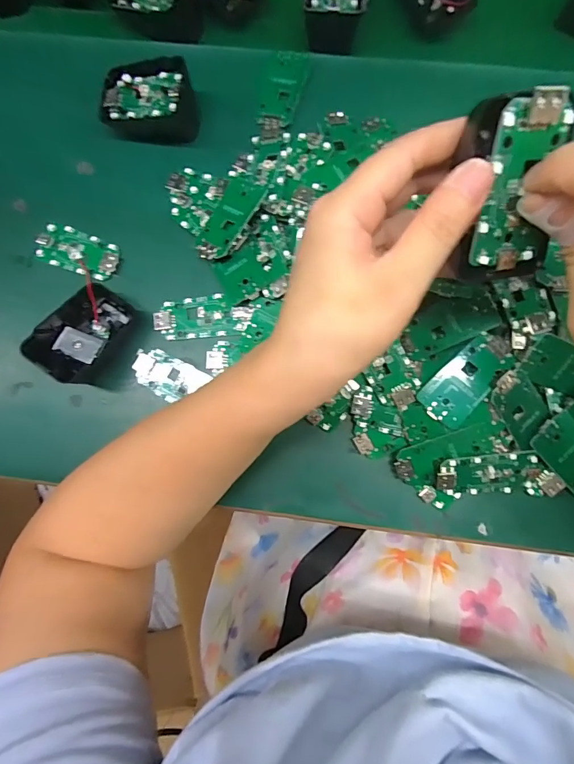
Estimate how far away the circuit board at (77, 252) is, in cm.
31.8
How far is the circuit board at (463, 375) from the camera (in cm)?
27.0
